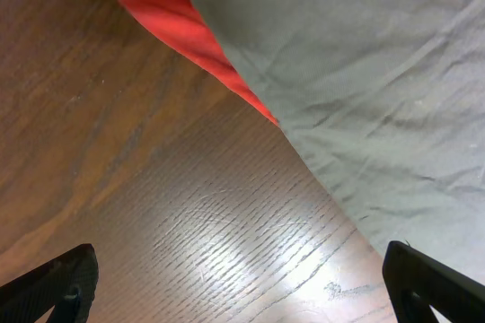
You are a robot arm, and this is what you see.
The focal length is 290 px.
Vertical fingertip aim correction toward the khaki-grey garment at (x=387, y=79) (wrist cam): Up
